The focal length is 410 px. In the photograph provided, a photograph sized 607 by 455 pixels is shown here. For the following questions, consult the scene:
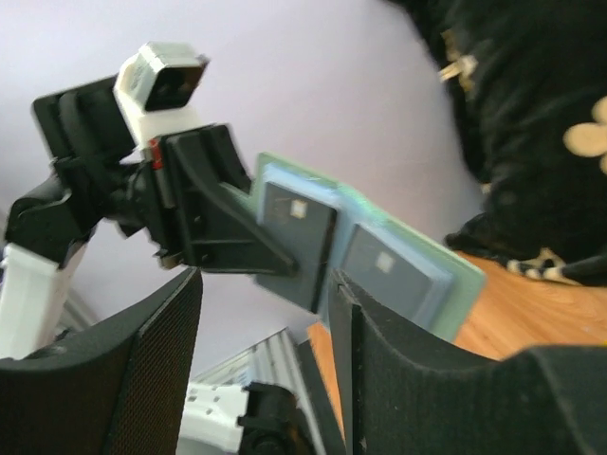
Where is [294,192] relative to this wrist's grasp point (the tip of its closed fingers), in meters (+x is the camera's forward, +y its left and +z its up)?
(0.102, -0.008, 0.040)

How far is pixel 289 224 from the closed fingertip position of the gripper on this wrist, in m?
0.115

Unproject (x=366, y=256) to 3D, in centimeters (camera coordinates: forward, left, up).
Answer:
(23.2, -3.5, -1.6)

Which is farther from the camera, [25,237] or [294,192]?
[25,237]

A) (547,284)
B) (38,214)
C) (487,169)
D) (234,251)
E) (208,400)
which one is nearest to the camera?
(234,251)

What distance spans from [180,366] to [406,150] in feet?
2.302

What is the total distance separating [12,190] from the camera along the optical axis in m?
0.635

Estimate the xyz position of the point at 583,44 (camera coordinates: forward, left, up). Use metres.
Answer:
(0.489, -0.326, 0.214)

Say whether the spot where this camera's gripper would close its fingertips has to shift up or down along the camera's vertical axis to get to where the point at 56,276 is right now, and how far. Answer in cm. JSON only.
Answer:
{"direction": "down", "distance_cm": 2.7}

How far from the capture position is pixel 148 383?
84mm

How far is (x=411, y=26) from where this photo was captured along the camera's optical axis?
0.676m

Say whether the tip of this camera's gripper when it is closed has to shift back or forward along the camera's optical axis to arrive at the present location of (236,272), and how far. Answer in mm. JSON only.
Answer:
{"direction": "forward", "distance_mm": 141}

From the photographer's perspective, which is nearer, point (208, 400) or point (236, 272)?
point (236, 272)

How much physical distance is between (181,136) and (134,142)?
0.241 feet

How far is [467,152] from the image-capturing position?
28.11 inches

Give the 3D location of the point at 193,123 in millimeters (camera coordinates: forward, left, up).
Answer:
(303, 83, 78)

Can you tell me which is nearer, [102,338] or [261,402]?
[102,338]

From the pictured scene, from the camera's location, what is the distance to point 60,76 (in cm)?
59.1

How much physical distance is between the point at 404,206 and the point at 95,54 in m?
0.585

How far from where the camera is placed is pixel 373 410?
0.077 metres

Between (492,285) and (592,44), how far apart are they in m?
0.368

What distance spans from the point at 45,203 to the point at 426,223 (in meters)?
0.662

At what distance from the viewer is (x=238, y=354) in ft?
2.747

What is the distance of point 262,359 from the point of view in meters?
0.791

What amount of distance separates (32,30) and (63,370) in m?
0.695

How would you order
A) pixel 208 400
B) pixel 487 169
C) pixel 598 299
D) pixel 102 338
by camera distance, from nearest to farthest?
pixel 102 338 → pixel 208 400 → pixel 598 299 → pixel 487 169

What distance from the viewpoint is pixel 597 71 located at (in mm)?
493
